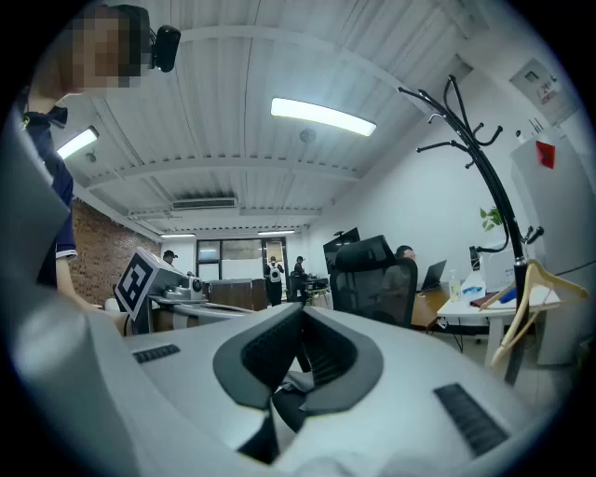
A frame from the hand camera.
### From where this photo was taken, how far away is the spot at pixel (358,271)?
0.75 metres.

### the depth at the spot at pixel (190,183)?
2.15 metres.

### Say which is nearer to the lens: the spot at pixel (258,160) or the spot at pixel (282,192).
The spot at pixel (258,160).

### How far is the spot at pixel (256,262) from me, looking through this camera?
4.28 metres.

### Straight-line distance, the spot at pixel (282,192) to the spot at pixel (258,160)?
1.11 metres.

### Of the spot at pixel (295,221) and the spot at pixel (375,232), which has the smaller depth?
The spot at pixel (375,232).

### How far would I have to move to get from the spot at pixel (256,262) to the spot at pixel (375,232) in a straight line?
3.46 metres.

